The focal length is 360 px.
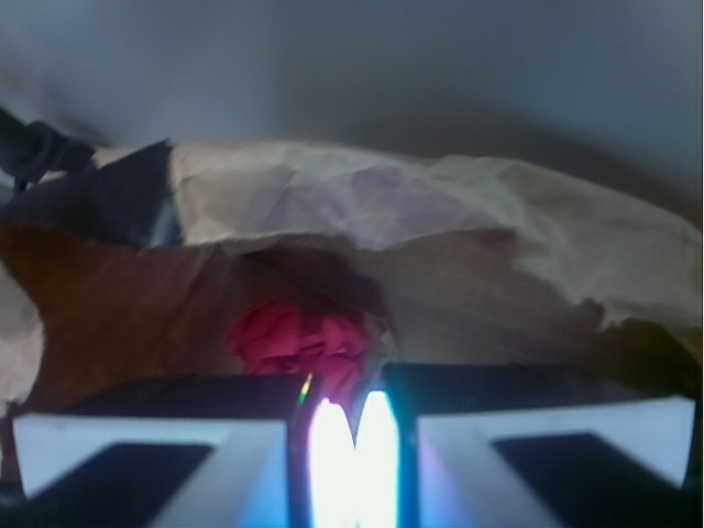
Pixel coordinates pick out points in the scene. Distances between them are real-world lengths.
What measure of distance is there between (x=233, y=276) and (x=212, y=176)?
0.415 feet

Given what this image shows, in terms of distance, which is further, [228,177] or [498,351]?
[498,351]

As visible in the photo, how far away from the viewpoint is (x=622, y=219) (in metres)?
0.07

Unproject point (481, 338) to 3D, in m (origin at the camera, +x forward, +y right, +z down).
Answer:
(0.167, 0.068, 0.032)

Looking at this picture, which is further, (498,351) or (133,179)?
(498,351)

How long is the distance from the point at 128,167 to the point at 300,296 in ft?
0.41

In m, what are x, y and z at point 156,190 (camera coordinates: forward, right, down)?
(0.074, -0.037, -0.016)

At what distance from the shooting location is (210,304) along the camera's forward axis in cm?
19.2

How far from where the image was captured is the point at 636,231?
0.07 meters

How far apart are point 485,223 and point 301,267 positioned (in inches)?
5.31

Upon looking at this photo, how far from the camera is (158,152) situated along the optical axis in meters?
0.08

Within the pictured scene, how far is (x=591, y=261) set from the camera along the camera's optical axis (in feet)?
0.23

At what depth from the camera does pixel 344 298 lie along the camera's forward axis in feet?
0.61

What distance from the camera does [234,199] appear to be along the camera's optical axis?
2.98 inches

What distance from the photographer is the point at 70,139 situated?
24.8 cm

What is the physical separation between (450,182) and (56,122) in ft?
0.97
